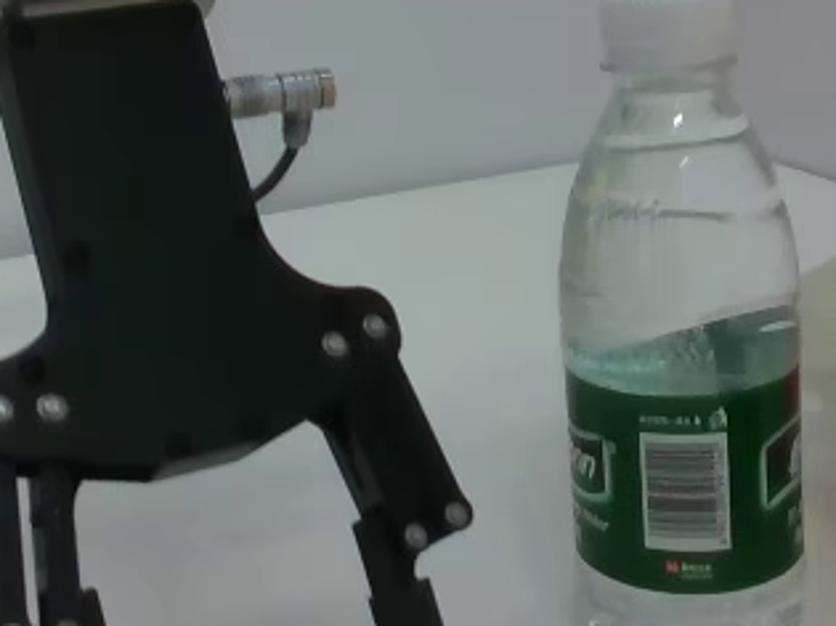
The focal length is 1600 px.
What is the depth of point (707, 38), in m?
0.383
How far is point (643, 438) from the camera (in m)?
0.400
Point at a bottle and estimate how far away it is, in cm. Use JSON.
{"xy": [683, 433], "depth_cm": 39.6}
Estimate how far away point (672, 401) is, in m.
0.395
